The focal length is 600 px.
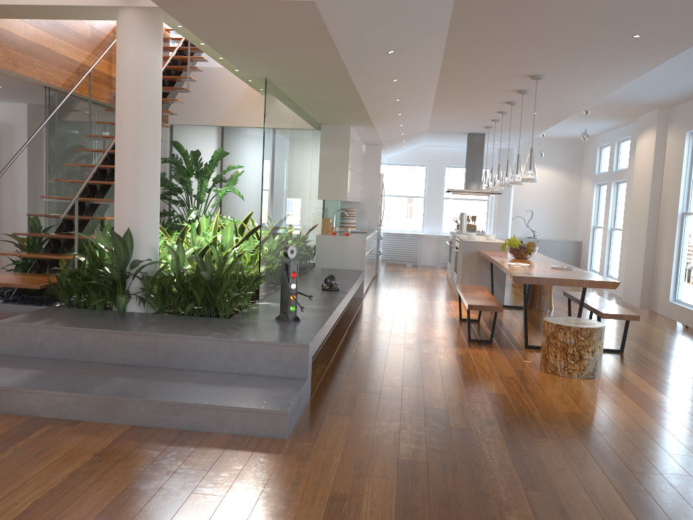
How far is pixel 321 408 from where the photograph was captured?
12.0 feet

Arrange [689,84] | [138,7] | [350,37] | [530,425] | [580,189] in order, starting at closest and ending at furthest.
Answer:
1. [530,425]
2. [350,37]
3. [138,7]
4. [689,84]
5. [580,189]

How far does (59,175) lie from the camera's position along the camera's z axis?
6.31 metres

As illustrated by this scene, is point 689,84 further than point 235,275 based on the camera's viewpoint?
Yes

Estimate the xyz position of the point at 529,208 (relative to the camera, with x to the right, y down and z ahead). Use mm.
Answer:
(3698, -1046, 12124)

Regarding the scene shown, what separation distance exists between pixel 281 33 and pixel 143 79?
129 cm

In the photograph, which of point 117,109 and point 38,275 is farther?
point 38,275

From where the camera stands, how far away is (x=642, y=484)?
2.83 meters

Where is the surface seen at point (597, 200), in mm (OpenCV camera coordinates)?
(4647, -1107, 11093)

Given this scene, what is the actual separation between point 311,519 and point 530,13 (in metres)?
3.28

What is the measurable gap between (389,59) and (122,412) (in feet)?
10.4

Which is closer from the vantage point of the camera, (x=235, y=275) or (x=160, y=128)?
(x=160, y=128)

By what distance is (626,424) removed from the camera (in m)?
3.65

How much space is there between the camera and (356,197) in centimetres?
930

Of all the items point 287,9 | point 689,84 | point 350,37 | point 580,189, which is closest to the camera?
point 287,9

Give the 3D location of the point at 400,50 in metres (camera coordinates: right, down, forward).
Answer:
(0.41, -1.56, 4.48)

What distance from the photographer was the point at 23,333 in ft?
12.9

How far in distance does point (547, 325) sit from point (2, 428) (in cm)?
376

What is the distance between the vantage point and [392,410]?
3.69m

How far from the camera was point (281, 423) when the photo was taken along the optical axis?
125 inches

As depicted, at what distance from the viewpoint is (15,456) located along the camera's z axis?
2.81 meters

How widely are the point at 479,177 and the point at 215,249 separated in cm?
620

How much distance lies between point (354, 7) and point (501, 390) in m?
2.69
